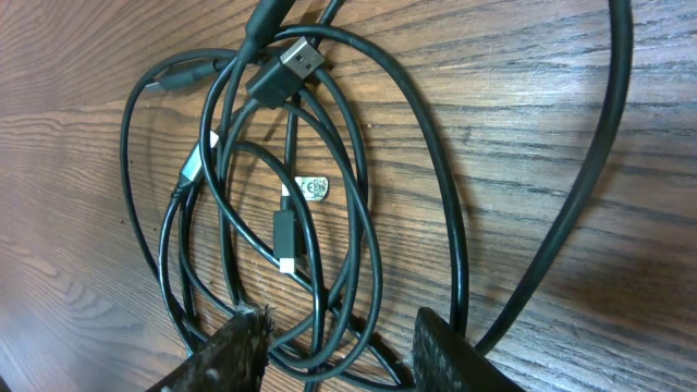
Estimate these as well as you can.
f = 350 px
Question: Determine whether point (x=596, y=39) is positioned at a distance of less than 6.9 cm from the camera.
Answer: no

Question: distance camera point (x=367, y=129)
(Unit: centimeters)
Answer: 13.6 cm

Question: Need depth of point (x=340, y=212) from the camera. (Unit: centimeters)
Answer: 14.7 cm

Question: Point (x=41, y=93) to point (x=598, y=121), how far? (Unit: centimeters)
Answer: 45.2 cm

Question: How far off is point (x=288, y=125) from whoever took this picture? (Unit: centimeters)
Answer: 15.6 cm

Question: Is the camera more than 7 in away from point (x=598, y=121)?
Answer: no

